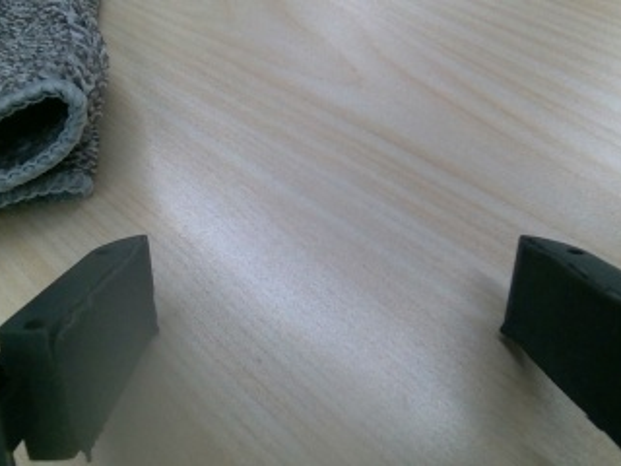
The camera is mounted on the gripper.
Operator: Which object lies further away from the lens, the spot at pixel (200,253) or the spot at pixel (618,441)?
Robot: spot at pixel (200,253)
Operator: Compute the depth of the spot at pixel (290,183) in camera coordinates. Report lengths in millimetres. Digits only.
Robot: 121
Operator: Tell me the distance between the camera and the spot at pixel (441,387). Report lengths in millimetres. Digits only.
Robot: 96
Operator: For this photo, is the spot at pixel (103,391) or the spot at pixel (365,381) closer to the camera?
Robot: spot at pixel (103,391)
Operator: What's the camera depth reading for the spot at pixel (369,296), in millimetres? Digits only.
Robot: 106
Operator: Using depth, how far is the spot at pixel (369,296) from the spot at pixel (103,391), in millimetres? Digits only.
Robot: 63
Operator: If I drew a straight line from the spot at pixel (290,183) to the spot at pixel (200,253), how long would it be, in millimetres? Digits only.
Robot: 32
